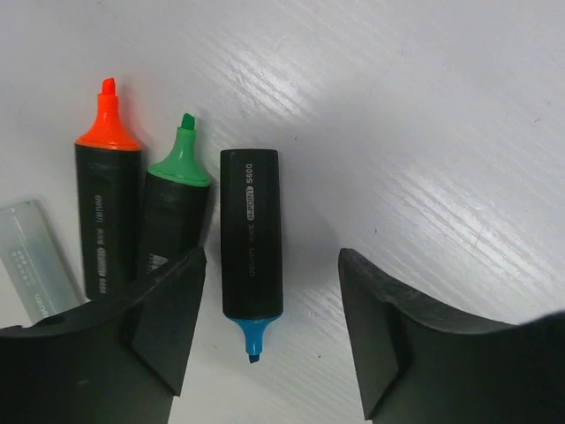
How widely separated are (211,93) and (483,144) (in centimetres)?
11.5

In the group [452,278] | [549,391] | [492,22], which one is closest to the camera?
[549,391]

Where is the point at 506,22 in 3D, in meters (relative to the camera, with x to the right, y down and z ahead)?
(0.084, -0.074, 0.130)

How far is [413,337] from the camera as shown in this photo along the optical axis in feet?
0.22

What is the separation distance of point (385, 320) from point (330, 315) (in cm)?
8.2

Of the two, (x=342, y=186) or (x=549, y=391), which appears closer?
(x=549, y=391)

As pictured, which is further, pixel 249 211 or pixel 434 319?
pixel 249 211

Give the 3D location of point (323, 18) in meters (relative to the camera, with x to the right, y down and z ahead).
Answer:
(0.015, -0.078, 0.135)

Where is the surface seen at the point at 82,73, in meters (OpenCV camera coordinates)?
(-0.087, -0.062, 0.147)

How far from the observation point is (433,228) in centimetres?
15.0

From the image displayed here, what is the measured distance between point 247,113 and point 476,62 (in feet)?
0.31

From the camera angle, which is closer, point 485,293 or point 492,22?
point 492,22

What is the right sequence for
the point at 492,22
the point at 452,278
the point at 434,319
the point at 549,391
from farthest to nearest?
the point at 452,278 > the point at 492,22 > the point at 434,319 > the point at 549,391

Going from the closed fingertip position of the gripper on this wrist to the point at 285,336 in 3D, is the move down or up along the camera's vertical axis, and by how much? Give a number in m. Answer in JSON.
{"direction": "down", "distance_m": 0.042}

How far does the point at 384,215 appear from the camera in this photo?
151 mm

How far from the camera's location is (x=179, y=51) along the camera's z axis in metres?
0.14

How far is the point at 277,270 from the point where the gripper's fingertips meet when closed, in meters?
0.008

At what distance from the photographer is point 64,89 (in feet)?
0.49

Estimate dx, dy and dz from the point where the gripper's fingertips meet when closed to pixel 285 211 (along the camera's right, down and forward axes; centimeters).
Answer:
(0.6, -1.9, 0.4)

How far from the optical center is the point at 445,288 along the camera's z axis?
0.16m

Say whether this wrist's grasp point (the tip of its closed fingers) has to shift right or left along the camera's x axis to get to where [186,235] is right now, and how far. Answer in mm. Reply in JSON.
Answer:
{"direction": "left", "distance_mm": 36}

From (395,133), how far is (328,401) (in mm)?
134

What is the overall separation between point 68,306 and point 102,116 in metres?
0.10

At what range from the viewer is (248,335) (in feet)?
0.51

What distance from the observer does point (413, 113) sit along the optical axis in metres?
0.14

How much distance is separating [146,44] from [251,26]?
0.146 ft

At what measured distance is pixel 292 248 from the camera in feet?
0.52
